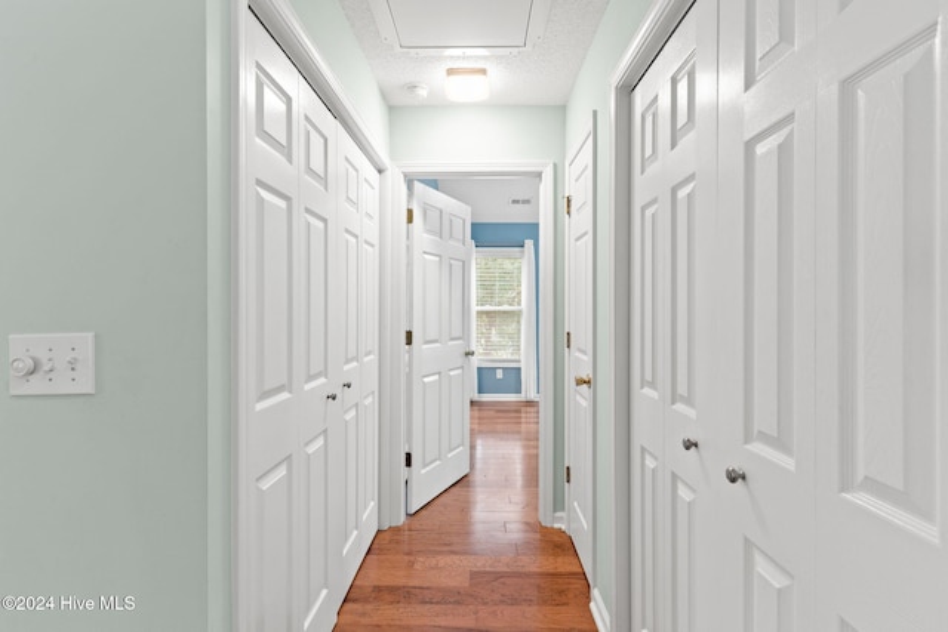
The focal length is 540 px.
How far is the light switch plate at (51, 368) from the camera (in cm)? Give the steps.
Opposite edges: (9, 364), (95, 364)
Real span ≈ 17.6 cm
Span in pixels = 95 − 9 = 86 px
Distance from the camera = focal length × real span / span in pixels = 540 × 17.6 / 86 = 110.5 cm
